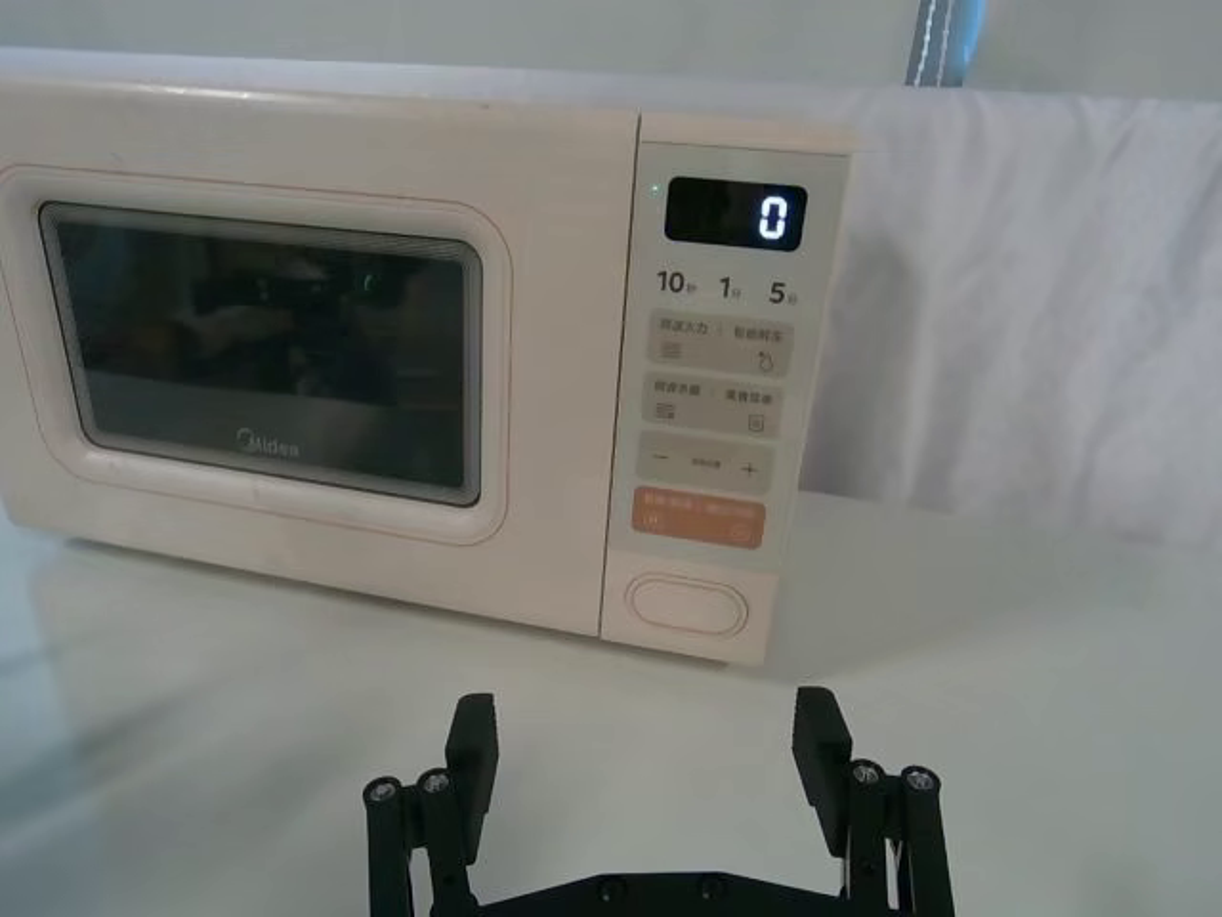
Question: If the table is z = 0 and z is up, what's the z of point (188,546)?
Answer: around 19 mm

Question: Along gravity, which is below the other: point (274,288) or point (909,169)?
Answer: point (274,288)

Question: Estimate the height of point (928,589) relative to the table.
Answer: around 0 mm

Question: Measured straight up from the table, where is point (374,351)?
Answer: around 141 mm

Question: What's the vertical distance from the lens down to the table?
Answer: around 242 mm

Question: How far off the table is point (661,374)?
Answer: around 151 mm

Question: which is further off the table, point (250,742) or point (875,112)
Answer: point (875,112)

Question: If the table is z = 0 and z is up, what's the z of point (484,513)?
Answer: around 71 mm

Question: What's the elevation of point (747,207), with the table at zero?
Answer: around 220 mm

